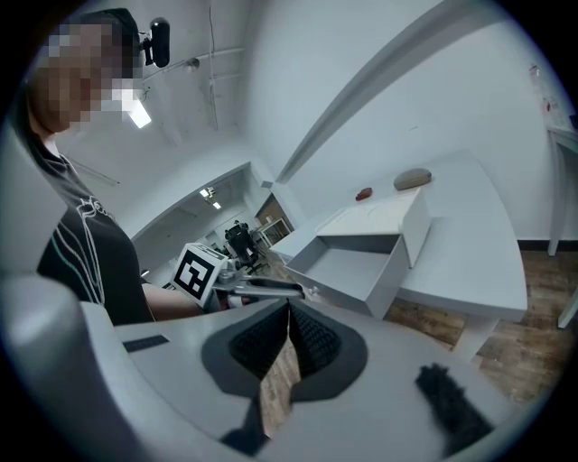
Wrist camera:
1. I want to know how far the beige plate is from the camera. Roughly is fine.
No beige plate in view, so I can't say.
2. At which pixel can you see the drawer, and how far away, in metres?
column 348, row 272, 0.3 m
